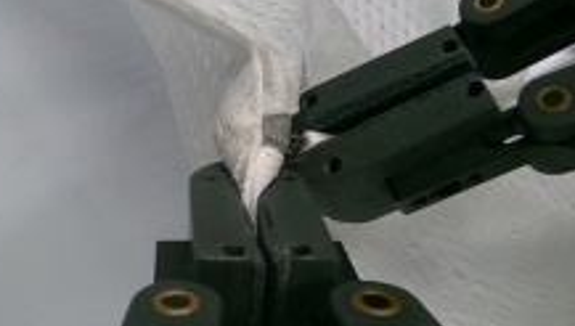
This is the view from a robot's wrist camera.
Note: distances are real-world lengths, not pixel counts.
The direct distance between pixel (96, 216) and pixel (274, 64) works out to 3in.
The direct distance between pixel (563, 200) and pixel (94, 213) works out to 7in.
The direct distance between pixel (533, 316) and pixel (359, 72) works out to 5in.
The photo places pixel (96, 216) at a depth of 6in.
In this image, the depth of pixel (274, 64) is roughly 4in.
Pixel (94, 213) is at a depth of 6in.
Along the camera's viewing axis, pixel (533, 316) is 8in out.
